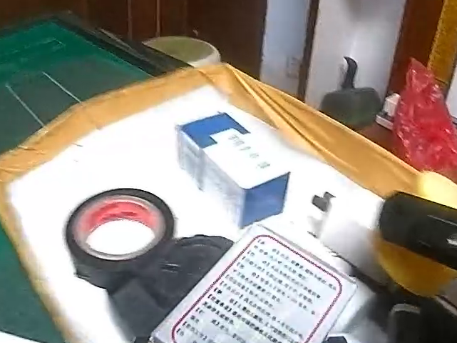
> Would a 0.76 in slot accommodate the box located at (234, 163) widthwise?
no
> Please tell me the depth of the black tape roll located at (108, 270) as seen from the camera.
In camera coordinates, the black tape roll located at (108, 270) has a depth of 8.1 in.
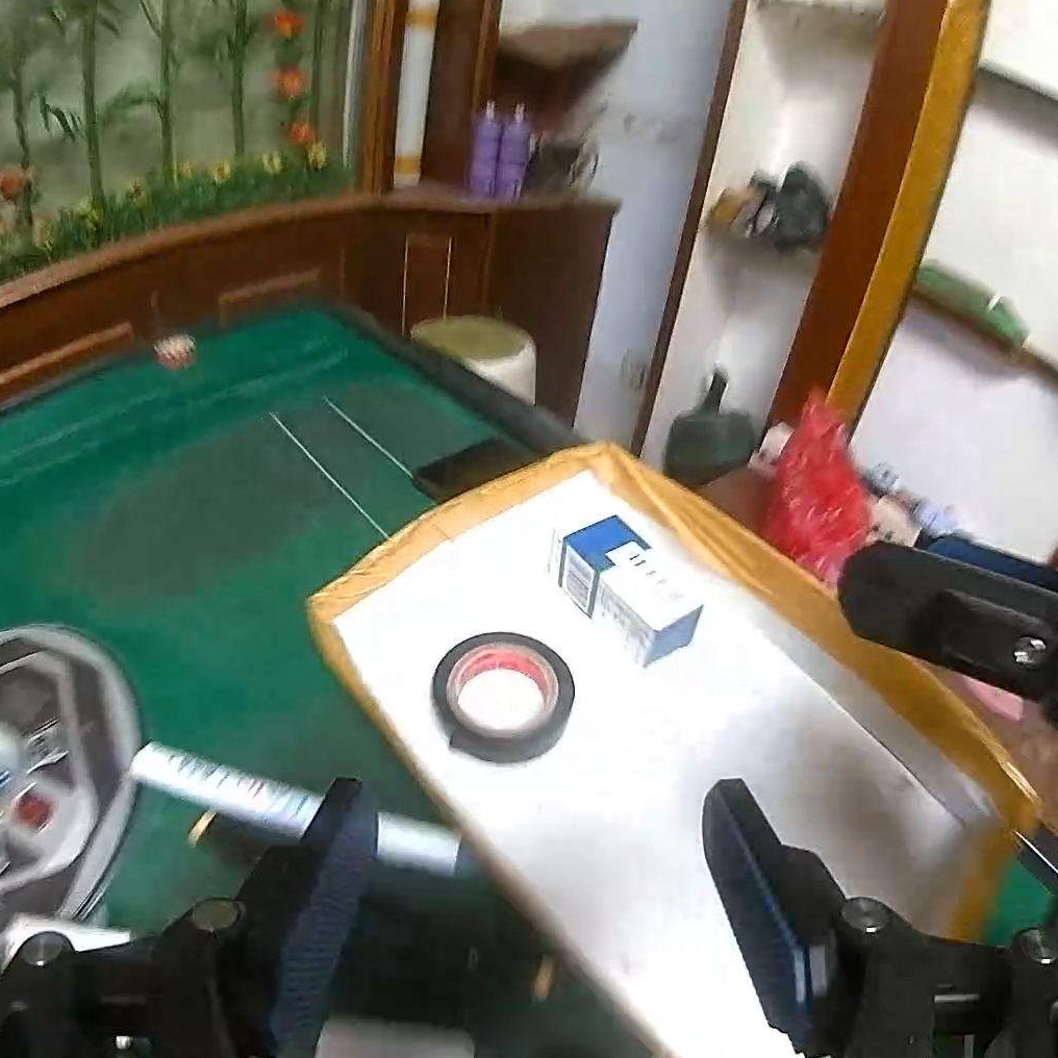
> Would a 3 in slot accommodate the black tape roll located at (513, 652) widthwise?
yes
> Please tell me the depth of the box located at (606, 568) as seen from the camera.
In camera coordinates, the box located at (606, 568) has a depth of 11.7 in.
